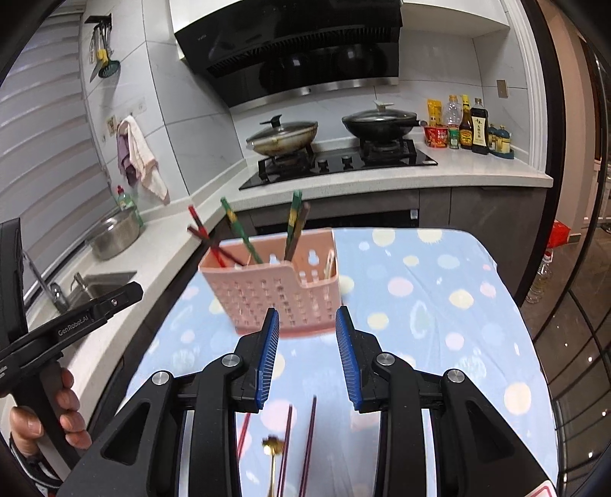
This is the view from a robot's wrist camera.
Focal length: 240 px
The camera is separated from the caddy seen at (274, 290) by 301 millimeters.
The z-distance from the camera to the gold spoon seen at (272, 447) is 209 millimeters.
The real-world distance between the gold spoon seen at (272, 447) and the caddy seen at (274, 290) is approximately 202 millimeters.
Given the point at (338, 429) and the point at (493, 160), the farther one from the lens is the point at (493, 160).
For the point at (406, 311) versus the point at (453, 98), closer to the camera is the point at (406, 311).
Along the camera's viewing axis, the point at (363, 73) is 847 millimeters out.
